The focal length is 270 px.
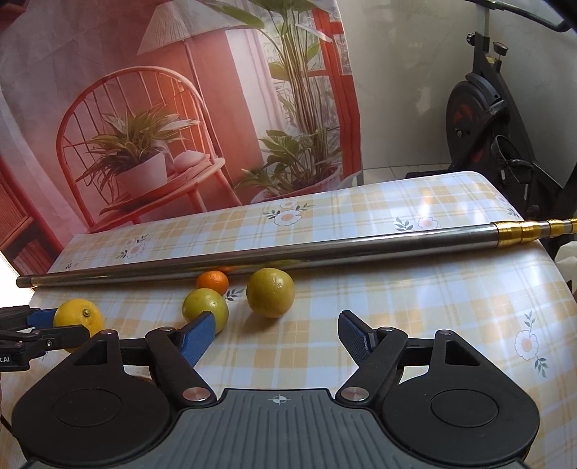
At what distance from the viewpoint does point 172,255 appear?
1.247 feet

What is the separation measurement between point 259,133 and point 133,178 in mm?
366

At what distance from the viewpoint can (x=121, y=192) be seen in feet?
2.005

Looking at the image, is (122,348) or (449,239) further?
(449,239)

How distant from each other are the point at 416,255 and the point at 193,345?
237mm

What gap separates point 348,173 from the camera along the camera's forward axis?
926mm

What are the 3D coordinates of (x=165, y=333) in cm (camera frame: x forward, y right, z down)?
(9.1, -4.1, 3.0)

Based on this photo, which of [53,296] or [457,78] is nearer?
[53,296]

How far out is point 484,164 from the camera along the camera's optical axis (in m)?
0.723

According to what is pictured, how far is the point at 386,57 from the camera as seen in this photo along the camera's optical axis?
0.888 metres

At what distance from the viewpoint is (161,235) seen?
1.419ft

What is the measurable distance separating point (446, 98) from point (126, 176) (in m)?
1.363

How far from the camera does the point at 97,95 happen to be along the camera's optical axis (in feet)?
1.451

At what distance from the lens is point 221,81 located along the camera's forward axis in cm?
57.5

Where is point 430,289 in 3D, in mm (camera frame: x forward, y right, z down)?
(230, 150, 36)

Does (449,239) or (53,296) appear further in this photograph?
(53,296)

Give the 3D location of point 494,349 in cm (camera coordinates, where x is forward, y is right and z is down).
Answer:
(16.5, 18.9, 8.3)

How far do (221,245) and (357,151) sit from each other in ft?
2.417

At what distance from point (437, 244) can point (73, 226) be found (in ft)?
2.612

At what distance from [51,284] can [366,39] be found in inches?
54.18

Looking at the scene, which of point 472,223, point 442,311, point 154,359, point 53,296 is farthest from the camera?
point 53,296

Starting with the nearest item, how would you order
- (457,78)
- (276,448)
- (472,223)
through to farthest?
(276,448) < (472,223) < (457,78)

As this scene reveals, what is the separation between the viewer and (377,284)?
0.833ft
